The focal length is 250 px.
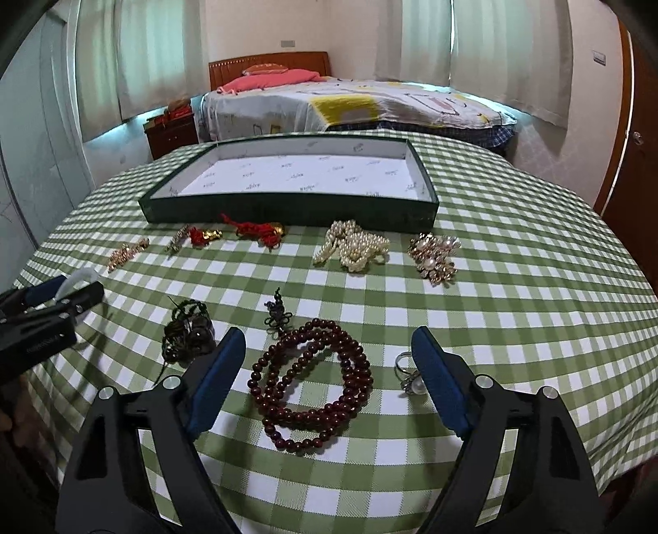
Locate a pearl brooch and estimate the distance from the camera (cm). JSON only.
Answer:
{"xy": [436, 255], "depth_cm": 18.3}

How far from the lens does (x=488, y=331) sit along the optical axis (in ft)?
0.47

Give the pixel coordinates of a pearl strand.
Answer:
[354,248]

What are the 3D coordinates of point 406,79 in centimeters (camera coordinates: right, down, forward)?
(61.4, -148.3, 156.2)

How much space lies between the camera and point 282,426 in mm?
107

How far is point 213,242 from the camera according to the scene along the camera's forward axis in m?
0.22

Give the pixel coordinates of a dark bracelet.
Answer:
(187, 329)

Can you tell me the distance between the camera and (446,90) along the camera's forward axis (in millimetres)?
1404

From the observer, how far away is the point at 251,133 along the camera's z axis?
96.3 centimetres

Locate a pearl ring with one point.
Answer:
(411, 379)

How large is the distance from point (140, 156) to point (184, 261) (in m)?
2.58

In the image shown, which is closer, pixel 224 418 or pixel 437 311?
pixel 224 418

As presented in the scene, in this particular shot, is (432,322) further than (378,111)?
No

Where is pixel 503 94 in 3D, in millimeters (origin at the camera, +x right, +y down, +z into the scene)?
(1071, -1049, 1003)

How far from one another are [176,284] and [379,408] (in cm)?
17.8

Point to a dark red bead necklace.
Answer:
(354, 348)

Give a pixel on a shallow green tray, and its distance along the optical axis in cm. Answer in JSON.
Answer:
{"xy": [288, 205], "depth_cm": 21.8}

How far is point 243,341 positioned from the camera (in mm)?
108

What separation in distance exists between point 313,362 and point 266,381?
0.096 ft

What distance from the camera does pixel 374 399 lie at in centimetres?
11.9

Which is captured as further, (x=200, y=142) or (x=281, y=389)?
(x=200, y=142)

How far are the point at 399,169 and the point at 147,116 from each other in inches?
100.45

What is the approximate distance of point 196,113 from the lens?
5.995ft
